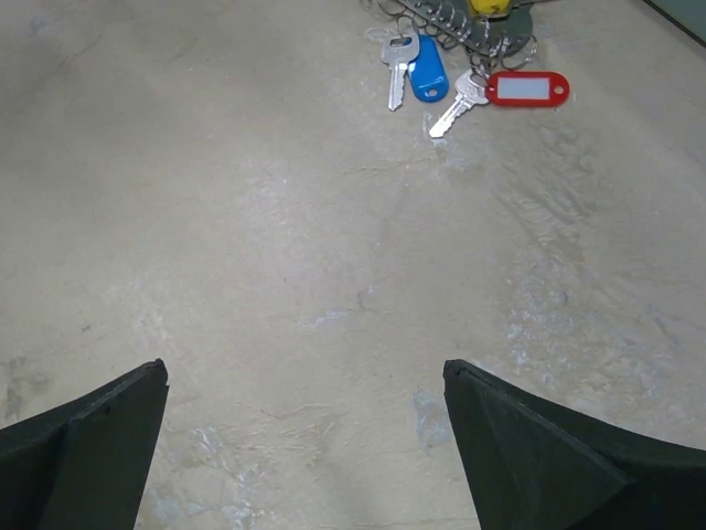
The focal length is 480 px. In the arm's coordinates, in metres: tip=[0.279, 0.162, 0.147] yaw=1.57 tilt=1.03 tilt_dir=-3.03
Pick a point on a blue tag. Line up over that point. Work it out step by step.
Blue tag: pixel (427, 71)
Going straight down, the gripper lands at: (349, 363)
Error right in the image: about 0.053 m
Error up in the image: about 0.183 m
Image right, in the arm's axes = (cos(yaw), sin(yaw)) = (cos(1.57), sin(1.57)) = (0.001, 1.000)
Image up, in the arm's axes = (-sin(yaw), cos(yaw)) = (-1.000, 0.001)
Move = error right * image right + error up * image up = 0.053 * (0.001, 1.000) + 0.183 * (-1.000, 0.001) = (-0.183, 0.053) m
New position = tip + move = (0.279, 0.162) + (-0.183, 0.053) = (0.096, 0.215) m
Distance to move = sqrt((-0.183)^2 + 0.053^2) = 0.191 m
Lined up to begin with (within 0.02 m)? 0.191 >= 0.02, so no
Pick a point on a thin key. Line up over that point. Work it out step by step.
Thin key: pixel (469, 96)
Going straight down, the gripper lands at: (349, 363)
Error right in the image: about 0.077 m
Error up in the image: about 0.164 m
Image right, in the arm's axes = (cos(yaw), sin(yaw)) = (cos(1.57), sin(1.57)) = (0.001, 1.000)
Image up, in the arm's axes = (-sin(yaw), cos(yaw)) = (-1.000, 0.001)
Move = error right * image right + error up * image up = 0.077 * (0.001, 1.000) + 0.164 * (-1.000, 0.001) = (-0.164, 0.077) m
New position = tip + move = (0.279, 0.162) + (-0.164, 0.077) = (0.115, 0.239) m
Distance to move = sqrt((-0.164)^2 + 0.077^2) = 0.181 m
Lined up to begin with (within 0.02 m)? 0.181 >= 0.02, so no
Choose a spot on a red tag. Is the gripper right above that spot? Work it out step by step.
Red tag: pixel (517, 88)
Going straight down, the gripper lands at: (349, 363)
Error right in the image: about 0.106 m
Error up in the image: about 0.164 m
Image right, in the arm's axes = (cos(yaw), sin(yaw)) = (cos(1.57), sin(1.57)) = (0.001, 1.000)
Image up, in the arm's axes = (-sin(yaw), cos(yaw)) = (-1.000, 0.001)
Move = error right * image right + error up * image up = 0.106 * (0.001, 1.000) + 0.164 * (-1.000, 0.001) = (-0.164, 0.106) m
New position = tip + move = (0.279, 0.162) + (-0.164, 0.106) = (0.115, 0.268) m
Distance to move = sqrt((-0.164)^2 + 0.106^2) = 0.195 m
Lined up (within 0.02 m)? 0.195 >= 0.02, so no
